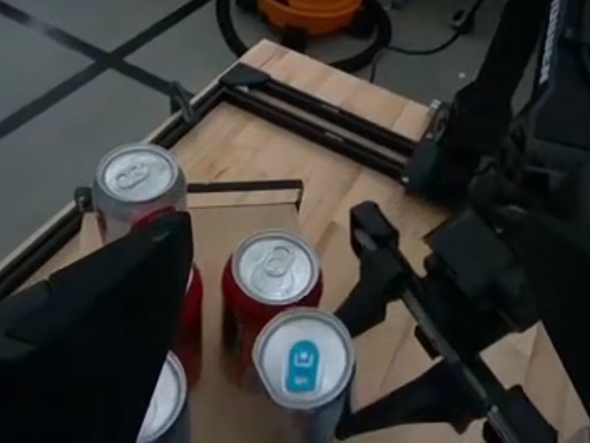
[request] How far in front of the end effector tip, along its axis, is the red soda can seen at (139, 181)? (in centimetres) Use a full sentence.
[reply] Moving straight along its axis, the tool tip reaches the level of the red soda can seen at (139, 181) after 24.3 centimeters.
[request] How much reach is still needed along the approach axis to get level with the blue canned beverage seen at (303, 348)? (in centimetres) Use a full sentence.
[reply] The remaining forward travel before the fingers are even with the blue canned beverage seen at (303, 348) is 13.7 centimeters.
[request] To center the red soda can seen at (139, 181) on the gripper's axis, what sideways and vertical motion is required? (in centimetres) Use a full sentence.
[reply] The gripper should go 13.0 centimeters to the left and 9.3 centimeters down.
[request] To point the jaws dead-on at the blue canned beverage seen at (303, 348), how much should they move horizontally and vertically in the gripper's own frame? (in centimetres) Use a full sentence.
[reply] Along its own axes, the gripper should go toward the blue canned beverage seen at (303, 348) by 1.6 centimeters to the left and 14.3 centimeters down.
